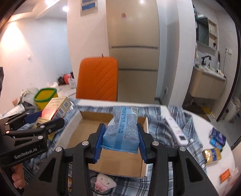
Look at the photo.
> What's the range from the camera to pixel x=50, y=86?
Roughly 212.5 centimeters
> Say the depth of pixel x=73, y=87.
Roughly 223.6 centimeters
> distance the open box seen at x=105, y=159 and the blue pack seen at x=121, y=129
Roughly 17.2 centimeters
